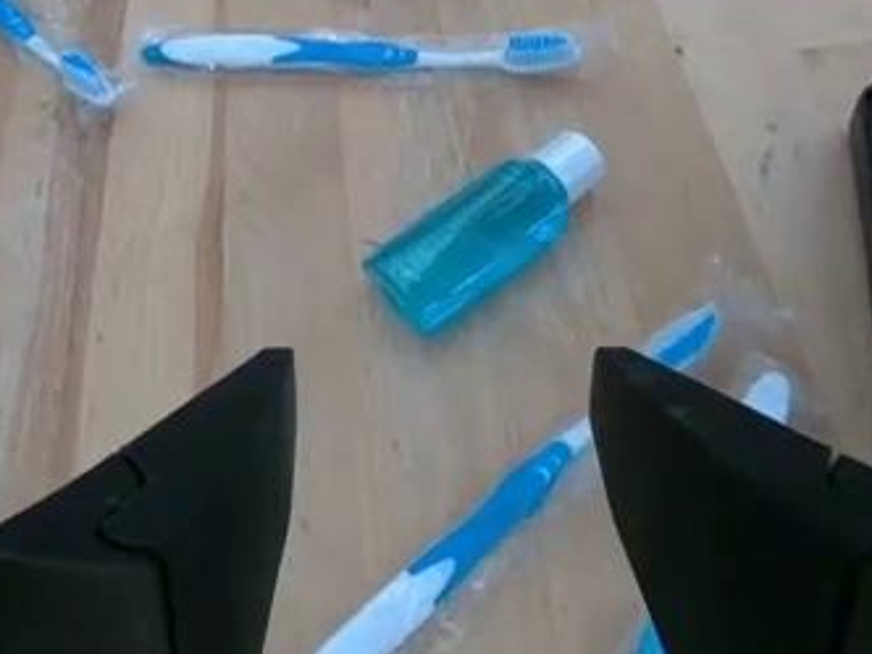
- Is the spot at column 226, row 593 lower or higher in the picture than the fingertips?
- lower
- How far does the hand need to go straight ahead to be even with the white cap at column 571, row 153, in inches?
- 7.5 in
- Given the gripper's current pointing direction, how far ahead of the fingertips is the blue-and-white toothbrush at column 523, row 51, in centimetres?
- 24.2 cm
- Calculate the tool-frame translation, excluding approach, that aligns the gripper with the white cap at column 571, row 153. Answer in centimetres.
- right: 6.2 cm, down: 2.1 cm
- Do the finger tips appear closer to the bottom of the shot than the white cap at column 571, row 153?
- yes
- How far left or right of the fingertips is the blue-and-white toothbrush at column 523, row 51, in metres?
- right: 0.053 m
